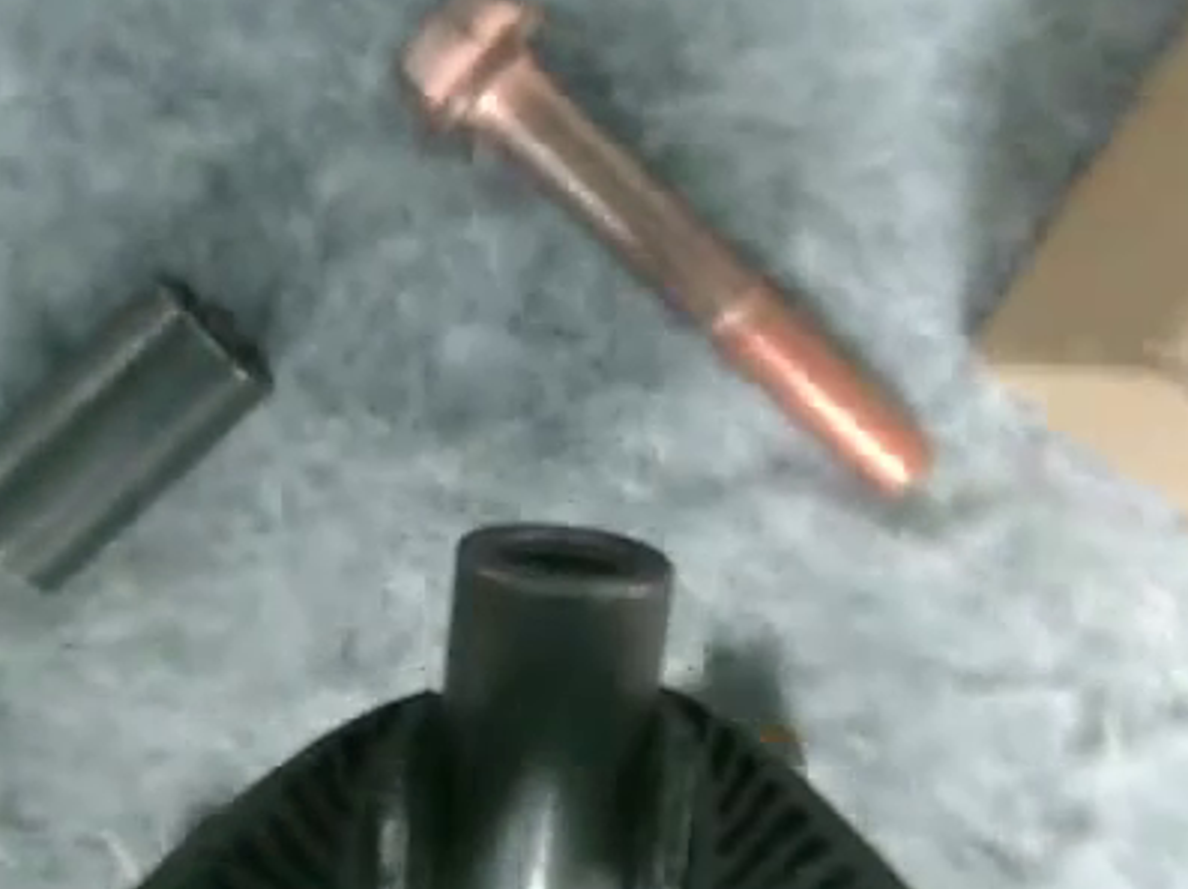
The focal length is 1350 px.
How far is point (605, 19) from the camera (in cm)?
15.4
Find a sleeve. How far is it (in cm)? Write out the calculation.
Position in the image: (555, 618)
Opposite edges: (407, 747), (655, 757)
Apparent size = √((655 - 407)² + (757 - 747)²) = 248 px
Real size ≈ 2.1 cm
Depth = focal length · real size / apparent size = 1350 · 2.1 / 248 = 11.4 cm
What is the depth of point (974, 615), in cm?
16.4
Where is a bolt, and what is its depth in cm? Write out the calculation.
Position in the image: (644, 240)
Opposite edges: (430, 15), (906, 491)
Apparent size = √((906 - 430)² + (491 - 15)²) = 673 px
Real size ≈ 7.4 cm
Depth = focal length · real size / apparent size = 1350 · 7.4 / 673 = 14.8 cm
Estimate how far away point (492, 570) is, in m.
0.11
